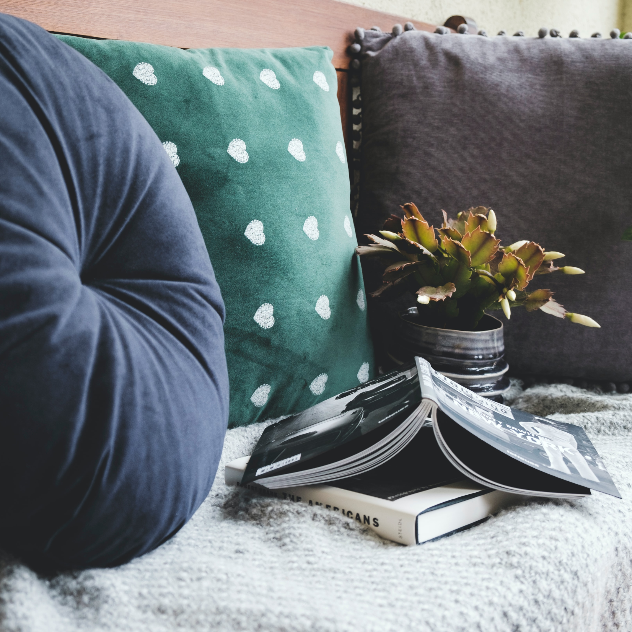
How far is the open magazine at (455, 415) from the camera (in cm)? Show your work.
Endpoints: (241, 480), (618, 492)
Real size ~ 33.8 cm
Size in the image = sqrt((618 - 241)**2 + (492 - 480)**2) = 377 px
Focal length ~ 640 px
Depth = focal length * real size / size in the image = 640 * 33.8 / 377 = 57.4 cm
